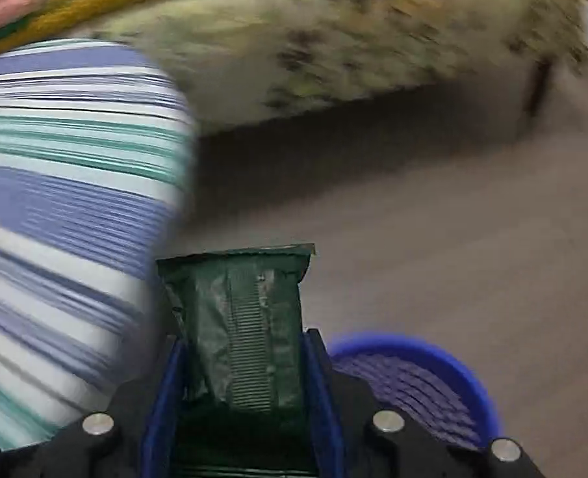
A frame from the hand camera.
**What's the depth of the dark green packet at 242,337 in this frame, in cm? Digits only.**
11.3

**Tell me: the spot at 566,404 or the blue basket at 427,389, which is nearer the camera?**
blue basket at 427,389

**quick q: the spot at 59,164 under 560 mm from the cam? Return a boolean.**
true

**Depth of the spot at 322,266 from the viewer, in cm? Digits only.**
75.1

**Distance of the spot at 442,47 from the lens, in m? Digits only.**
0.708

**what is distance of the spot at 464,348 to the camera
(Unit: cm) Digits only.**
64.8

